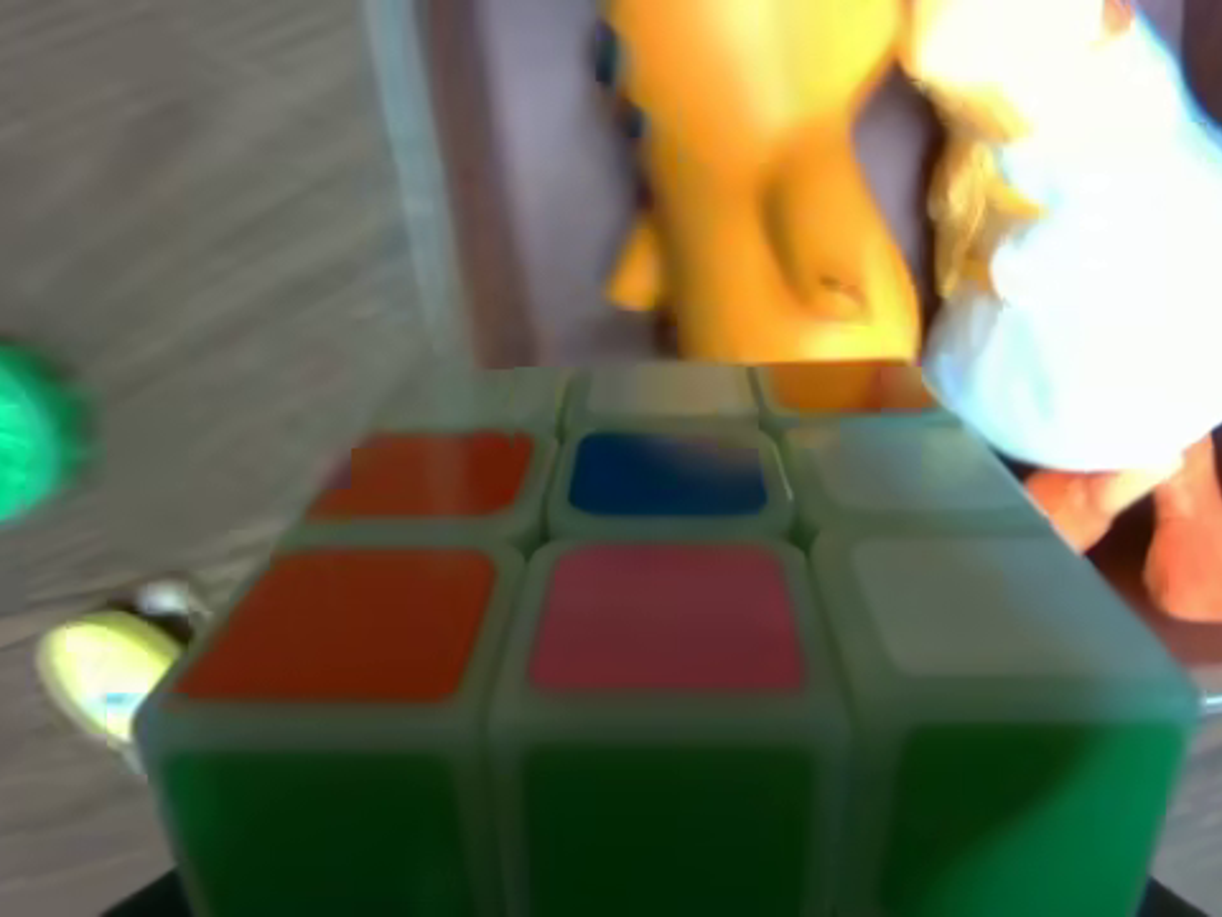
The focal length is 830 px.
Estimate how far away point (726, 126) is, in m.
0.172
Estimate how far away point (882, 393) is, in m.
0.090
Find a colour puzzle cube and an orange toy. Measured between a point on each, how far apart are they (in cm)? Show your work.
Colour puzzle cube: pixel (668, 653), depth ~ 5.2 cm
Orange toy: pixel (759, 253), depth ~ 17.8 cm
Gap across the image ~ 5.9 cm
Depth gap = 17.8 - 5.2 = 12.6 cm
Straight-line distance = sqrt(gap across the image**2 + depth gap**2) = sqrt(5.9**2 + 12.6**2) = 13.9 cm
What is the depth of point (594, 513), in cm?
6.7
